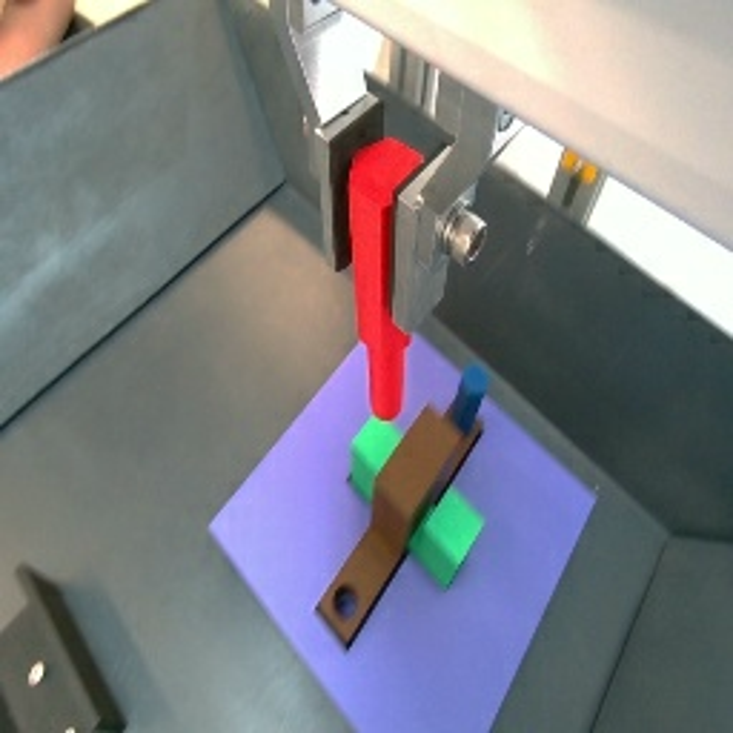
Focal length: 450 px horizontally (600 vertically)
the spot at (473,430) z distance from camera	0.391 m
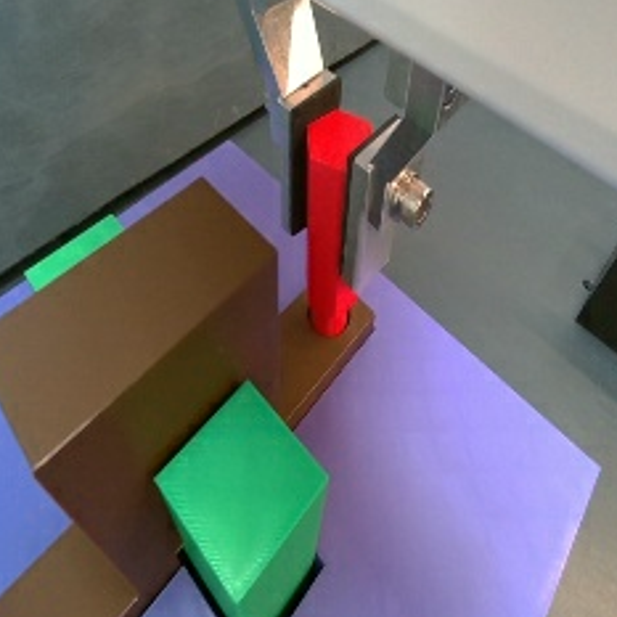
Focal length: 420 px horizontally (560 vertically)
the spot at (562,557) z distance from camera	0.147 m
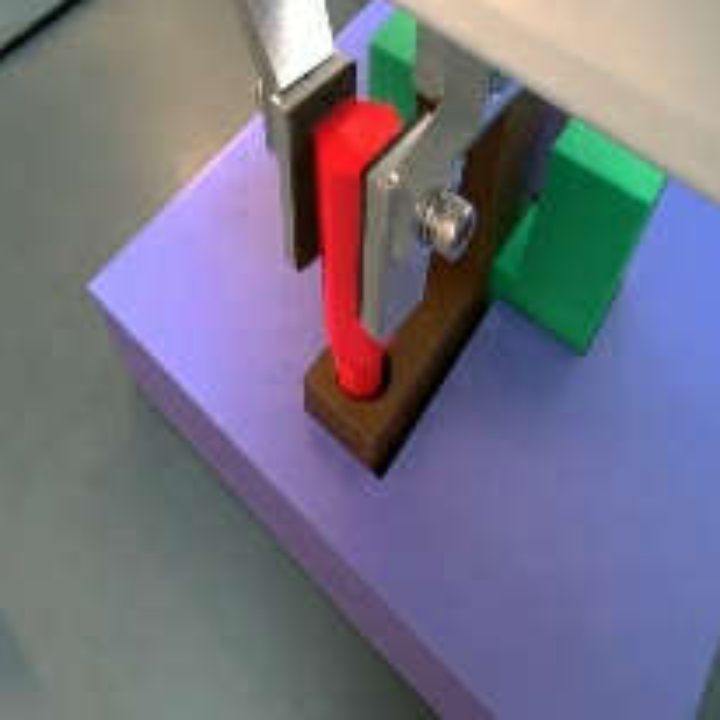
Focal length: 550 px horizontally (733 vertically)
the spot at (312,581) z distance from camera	0.219 m
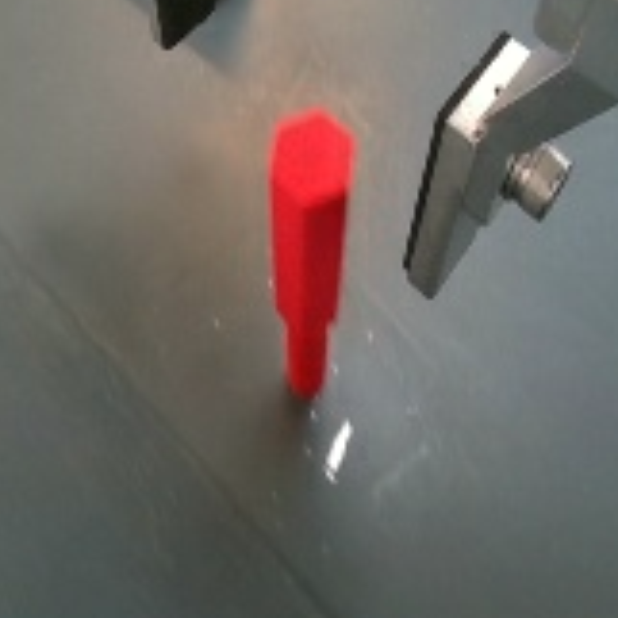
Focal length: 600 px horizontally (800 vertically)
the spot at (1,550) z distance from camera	0.150 m
